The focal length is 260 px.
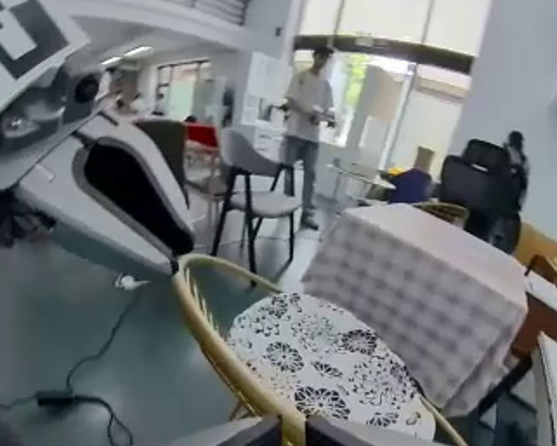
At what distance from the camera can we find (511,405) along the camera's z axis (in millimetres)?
757

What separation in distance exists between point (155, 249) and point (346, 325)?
549mm

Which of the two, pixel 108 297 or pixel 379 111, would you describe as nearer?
pixel 108 297

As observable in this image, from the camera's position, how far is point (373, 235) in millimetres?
801

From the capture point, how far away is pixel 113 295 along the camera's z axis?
1125 millimetres

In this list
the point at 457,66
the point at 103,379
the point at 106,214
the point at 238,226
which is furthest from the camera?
the point at 457,66

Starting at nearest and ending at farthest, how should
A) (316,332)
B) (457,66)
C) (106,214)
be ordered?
(106,214) → (316,332) → (457,66)

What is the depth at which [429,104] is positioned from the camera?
4.030 metres

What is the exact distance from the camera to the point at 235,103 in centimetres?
452.4

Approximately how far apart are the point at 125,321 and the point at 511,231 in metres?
2.489

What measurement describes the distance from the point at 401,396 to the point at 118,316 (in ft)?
3.747

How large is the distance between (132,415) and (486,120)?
4.839 m

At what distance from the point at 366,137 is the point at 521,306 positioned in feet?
11.539

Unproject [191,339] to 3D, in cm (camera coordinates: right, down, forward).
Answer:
(-37.7, 48.1, 100.7)

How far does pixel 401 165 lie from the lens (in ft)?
14.555

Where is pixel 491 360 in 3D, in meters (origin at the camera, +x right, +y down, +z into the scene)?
(0.592, 0.344, 0.523)

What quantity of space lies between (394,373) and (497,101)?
4.417m

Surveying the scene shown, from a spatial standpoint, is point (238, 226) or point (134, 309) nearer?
point (134, 309)

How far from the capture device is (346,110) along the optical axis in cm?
422.2

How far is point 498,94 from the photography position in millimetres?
3036

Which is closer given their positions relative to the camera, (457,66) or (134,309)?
(134,309)

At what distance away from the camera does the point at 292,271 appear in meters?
1.725

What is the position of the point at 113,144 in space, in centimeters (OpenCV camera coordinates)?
(-10.5, -5.4, 15.8)
